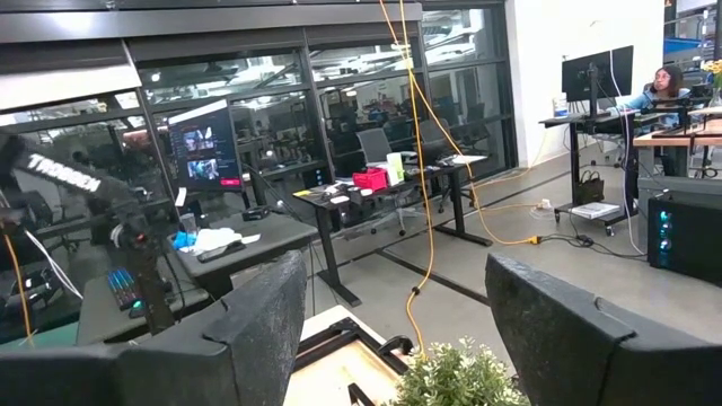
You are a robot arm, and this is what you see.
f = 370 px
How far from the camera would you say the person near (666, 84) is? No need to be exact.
roughly 2.73 metres
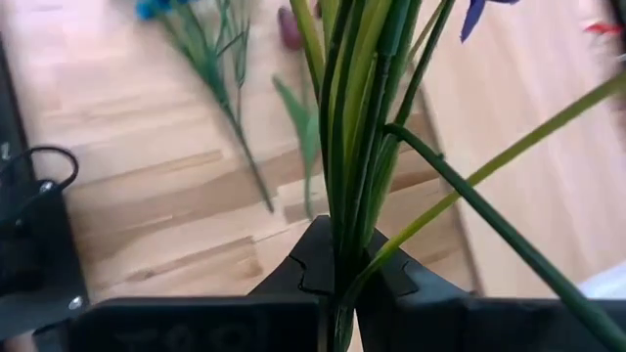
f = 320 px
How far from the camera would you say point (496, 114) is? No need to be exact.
roughly 0.26 metres
